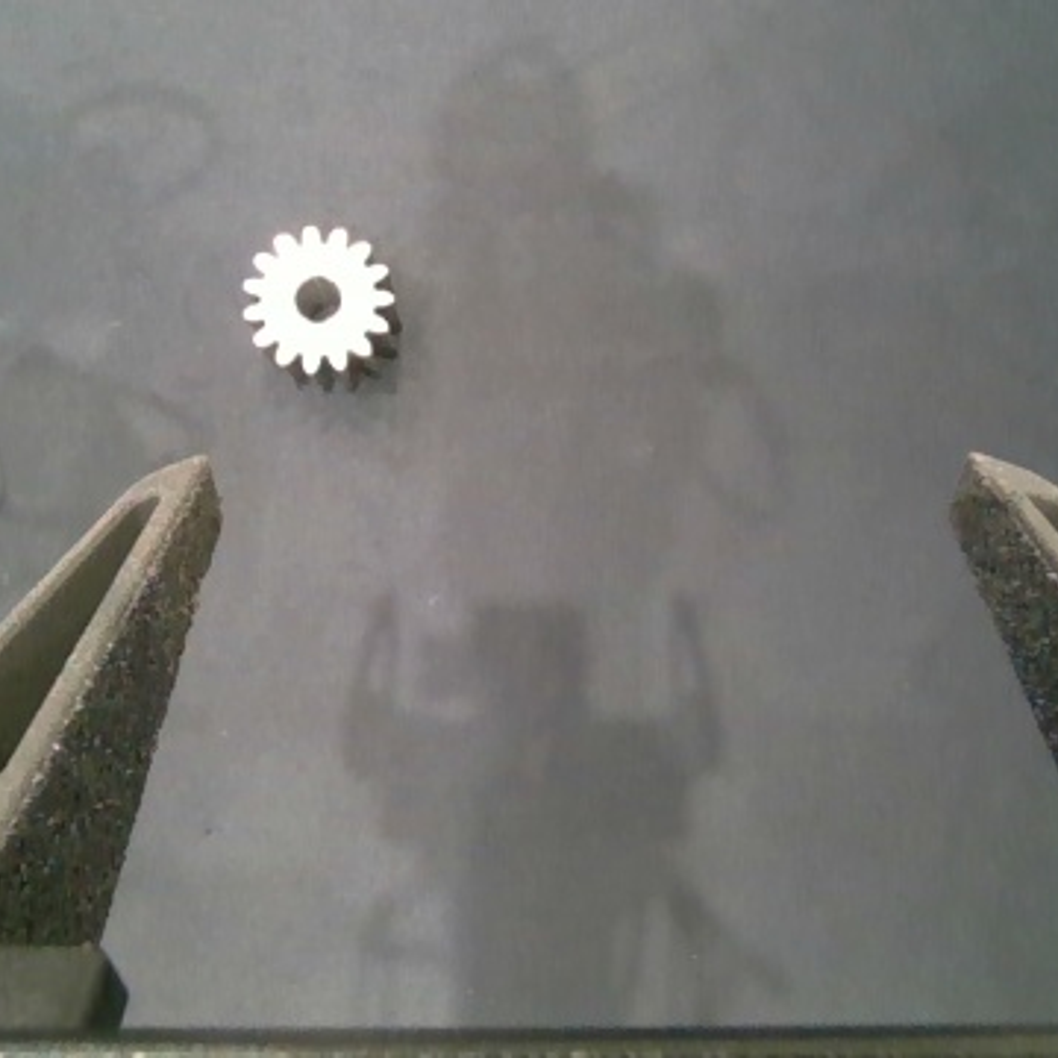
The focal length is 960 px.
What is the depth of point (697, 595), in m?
0.347
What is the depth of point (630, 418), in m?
0.350
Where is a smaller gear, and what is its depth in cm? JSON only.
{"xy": [324, 318], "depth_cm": 33.6}
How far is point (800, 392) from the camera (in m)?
0.352
